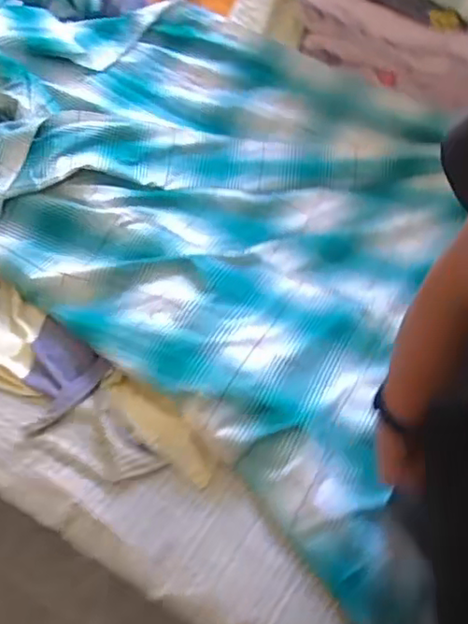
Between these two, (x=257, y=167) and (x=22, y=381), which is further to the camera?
(x=257, y=167)

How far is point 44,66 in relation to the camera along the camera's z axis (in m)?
1.120

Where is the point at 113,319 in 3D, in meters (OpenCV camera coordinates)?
(-0.187, 0.008, 0.981)

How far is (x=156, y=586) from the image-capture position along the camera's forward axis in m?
0.854

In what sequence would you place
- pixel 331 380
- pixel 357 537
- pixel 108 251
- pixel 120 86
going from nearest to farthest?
pixel 357 537
pixel 331 380
pixel 108 251
pixel 120 86

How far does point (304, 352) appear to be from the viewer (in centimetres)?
94.2

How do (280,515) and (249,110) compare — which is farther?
(249,110)

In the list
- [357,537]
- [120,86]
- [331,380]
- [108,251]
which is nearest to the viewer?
[357,537]

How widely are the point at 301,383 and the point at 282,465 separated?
0.124 meters

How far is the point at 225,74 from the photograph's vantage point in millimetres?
1175

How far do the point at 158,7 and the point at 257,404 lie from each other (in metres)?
0.805

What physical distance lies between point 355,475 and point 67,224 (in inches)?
24.46

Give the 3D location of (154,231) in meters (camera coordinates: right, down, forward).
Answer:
(-0.132, -0.144, 1.047)

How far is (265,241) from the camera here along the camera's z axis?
1058 millimetres

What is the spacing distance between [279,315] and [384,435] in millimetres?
359

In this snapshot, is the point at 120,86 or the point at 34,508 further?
the point at 120,86

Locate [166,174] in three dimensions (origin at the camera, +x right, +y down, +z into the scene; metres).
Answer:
(-0.119, -0.257, 1.104)

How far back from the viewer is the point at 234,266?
102.1cm

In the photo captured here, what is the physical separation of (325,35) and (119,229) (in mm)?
568

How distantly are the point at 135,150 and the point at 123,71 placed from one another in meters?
0.189

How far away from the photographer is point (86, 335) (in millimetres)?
982

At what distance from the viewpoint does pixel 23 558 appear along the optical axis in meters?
1.410

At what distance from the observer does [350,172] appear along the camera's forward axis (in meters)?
1.105
